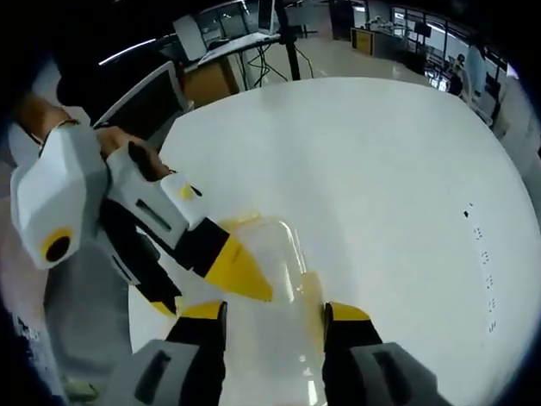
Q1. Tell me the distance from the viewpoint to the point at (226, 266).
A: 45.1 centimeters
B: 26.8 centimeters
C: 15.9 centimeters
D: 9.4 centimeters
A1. D

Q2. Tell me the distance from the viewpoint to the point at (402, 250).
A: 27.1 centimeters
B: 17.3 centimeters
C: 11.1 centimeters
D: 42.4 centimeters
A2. B

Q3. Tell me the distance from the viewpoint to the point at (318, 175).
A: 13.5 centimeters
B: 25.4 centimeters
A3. B

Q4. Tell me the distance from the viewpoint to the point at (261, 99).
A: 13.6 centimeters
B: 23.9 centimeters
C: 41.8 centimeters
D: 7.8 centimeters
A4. C

